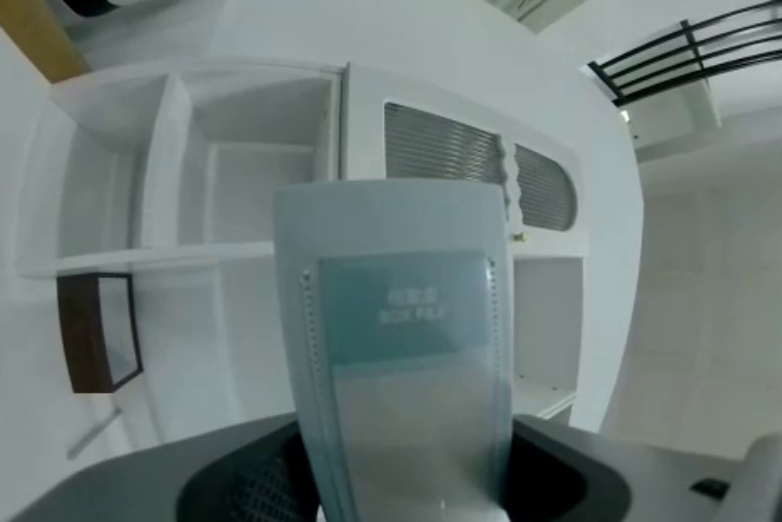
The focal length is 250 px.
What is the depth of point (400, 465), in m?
0.08
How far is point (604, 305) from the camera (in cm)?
119.5
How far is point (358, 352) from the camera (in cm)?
7.6
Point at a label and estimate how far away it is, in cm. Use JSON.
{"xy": [408, 307], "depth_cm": 7.8}
